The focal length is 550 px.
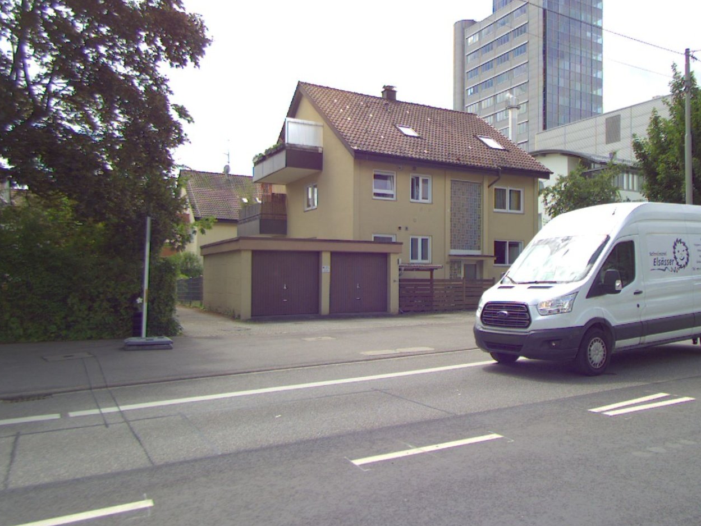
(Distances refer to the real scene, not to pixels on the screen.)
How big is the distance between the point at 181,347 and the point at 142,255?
2635 millimetres

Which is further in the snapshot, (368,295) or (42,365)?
(368,295)

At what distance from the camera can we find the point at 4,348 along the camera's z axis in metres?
10.8

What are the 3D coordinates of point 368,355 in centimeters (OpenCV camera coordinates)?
(34, 164, 1021)

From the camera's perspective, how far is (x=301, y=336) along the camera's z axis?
1324 cm

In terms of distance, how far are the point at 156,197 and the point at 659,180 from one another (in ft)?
75.3

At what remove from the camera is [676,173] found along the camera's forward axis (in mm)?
24849

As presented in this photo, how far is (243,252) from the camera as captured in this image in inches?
719

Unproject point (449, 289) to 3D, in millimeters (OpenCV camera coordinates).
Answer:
(4043, 1060, 22366)

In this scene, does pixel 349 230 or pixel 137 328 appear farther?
pixel 349 230

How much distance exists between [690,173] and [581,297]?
805 inches

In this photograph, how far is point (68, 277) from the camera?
12.3 metres

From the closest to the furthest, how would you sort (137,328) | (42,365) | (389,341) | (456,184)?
(42,365)
(137,328)
(389,341)
(456,184)

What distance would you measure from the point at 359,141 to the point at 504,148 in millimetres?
9463

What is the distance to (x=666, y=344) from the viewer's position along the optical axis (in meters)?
10.8

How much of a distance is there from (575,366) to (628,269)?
1.65 meters

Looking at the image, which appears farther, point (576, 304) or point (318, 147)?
point (318, 147)

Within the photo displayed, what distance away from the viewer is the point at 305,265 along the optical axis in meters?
19.4

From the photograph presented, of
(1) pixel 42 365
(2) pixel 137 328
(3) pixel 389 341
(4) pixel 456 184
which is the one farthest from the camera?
(4) pixel 456 184

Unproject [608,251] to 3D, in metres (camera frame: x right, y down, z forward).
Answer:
(4.75, -0.20, 9.90)

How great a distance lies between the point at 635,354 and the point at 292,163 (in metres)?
19.4

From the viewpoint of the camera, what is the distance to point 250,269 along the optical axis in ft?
61.1

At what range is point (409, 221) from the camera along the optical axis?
2515 centimetres
